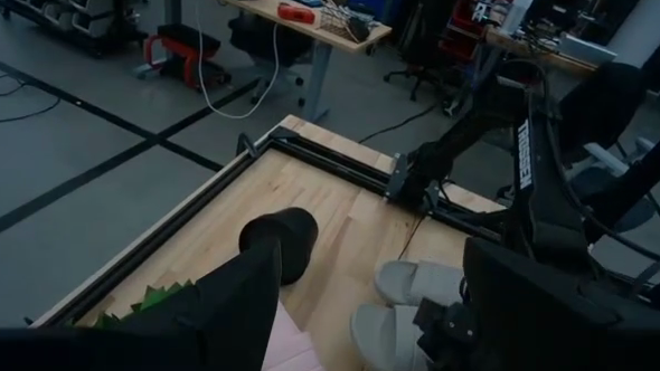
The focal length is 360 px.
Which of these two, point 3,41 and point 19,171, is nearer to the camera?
point 19,171

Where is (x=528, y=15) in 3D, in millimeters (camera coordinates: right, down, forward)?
(1403, -1204, 2520)

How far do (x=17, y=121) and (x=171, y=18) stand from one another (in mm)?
1510

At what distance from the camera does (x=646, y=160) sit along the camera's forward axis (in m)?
0.638

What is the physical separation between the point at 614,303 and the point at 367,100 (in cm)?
346.6

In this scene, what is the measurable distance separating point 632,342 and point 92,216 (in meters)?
1.957

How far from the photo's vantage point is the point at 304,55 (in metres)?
3.134

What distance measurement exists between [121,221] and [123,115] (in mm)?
930

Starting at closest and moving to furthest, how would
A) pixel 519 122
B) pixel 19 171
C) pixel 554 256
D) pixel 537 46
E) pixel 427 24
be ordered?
1. pixel 554 256
2. pixel 519 122
3. pixel 19 171
4. pixel 537 46
5. pixel 427 24

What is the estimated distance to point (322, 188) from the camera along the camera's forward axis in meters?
0.847

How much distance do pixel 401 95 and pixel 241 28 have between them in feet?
5.506

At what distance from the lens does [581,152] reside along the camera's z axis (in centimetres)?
196.6

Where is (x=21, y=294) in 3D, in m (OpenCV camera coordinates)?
(-1.106, 0.392, 1.315)

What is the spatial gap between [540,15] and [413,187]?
2.640m

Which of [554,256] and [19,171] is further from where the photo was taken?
[19,171]

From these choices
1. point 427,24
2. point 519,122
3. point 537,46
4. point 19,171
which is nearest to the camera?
point 519,122

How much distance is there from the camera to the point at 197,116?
249.9cm

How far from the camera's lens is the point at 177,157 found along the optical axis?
6.959ft

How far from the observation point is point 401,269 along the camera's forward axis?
0.609 metres

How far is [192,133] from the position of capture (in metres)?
2.339

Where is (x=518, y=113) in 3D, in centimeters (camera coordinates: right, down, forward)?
(25.0, -9.6, 47.3)

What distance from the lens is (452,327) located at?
13.36 inches

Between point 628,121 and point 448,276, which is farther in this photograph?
point 628,121
